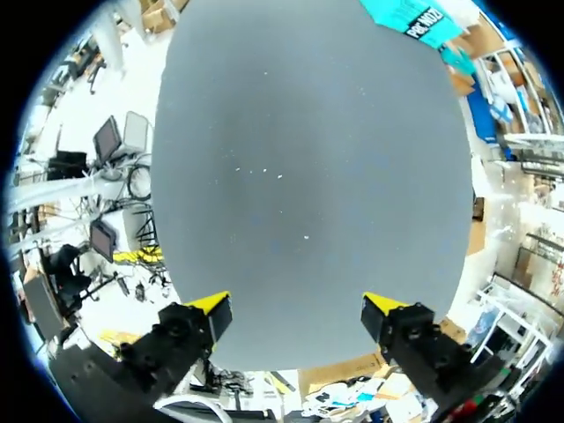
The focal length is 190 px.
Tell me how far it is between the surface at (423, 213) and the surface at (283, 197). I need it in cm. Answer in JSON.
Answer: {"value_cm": 27}
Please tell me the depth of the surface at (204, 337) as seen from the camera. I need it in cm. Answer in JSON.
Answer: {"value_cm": 7}
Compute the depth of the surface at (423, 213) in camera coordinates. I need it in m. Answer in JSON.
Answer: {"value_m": 0.29}
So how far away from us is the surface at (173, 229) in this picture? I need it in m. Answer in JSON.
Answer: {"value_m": 0.25}
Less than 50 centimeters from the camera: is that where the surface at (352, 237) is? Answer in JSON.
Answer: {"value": true}
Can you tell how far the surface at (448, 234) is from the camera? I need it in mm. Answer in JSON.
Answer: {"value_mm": 312}
